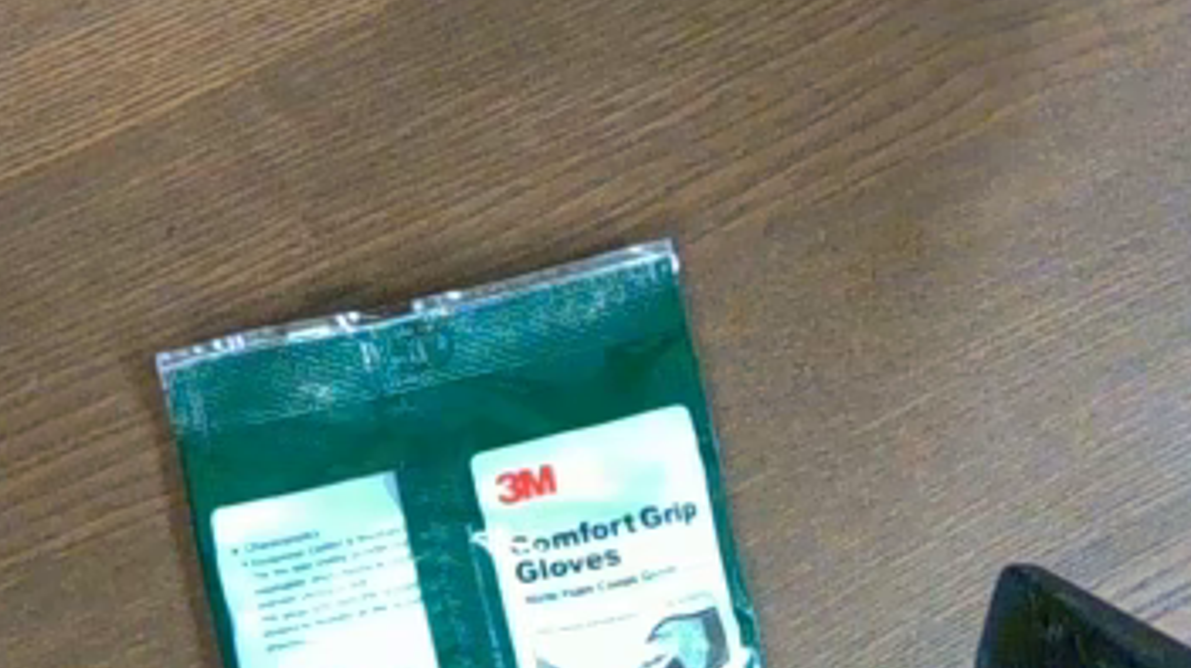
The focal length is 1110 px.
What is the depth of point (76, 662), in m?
0.30
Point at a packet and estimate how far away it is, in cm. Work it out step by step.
Location: (476, 571)
Opposite edges: (224, 656), (731, 545)
Size in the image = √((731 - 224)² + (656 - 545)²) = 519 px
Real size ≈ 13.6 cm
Depth = focal length · real size / size in the image = 1110 · 13.6 / 519 = 29.1 cm
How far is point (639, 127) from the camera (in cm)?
31.9
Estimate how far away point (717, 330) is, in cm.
31.1
